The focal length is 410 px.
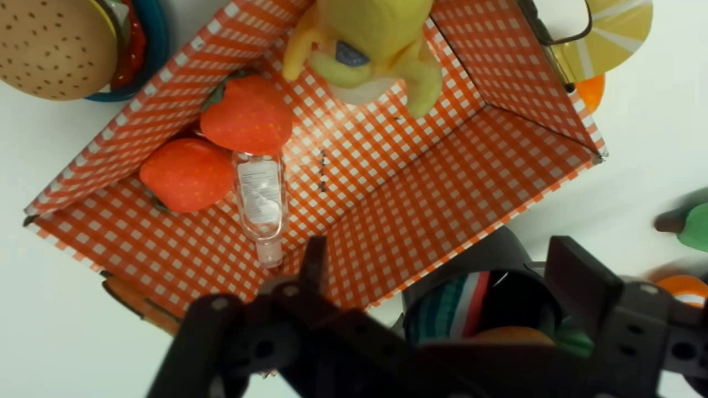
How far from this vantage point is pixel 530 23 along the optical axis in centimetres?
18.2

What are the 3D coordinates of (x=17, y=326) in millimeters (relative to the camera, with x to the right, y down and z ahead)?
(-315, 117, 378)

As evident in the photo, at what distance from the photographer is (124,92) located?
26.0 centimetres

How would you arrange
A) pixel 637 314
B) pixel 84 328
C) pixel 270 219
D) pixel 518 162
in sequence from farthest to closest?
1. pixel 84 328
2. pixel 270 219
3. pixel 518 162
4. pixel 637 314

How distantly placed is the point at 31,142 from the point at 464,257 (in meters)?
0.320

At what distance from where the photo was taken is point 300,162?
1.005 ft

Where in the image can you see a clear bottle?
[260, 194]

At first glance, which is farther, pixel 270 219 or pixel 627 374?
pixel 270 219

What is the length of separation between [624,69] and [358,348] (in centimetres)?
31.0

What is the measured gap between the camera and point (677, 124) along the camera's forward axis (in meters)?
0.318

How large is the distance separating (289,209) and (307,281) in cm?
20.8

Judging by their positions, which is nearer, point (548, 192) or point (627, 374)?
point (627, 374)

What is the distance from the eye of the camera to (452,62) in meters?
0.272

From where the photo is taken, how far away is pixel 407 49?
183mm

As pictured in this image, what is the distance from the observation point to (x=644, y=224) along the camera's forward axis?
366 mm

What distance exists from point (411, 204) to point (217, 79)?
0.491ft

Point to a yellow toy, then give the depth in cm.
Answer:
(381, 43), 17.3 cm

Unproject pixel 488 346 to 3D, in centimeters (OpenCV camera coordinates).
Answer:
(3.1, 3.5, 9.6)

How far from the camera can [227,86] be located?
9.47 inches
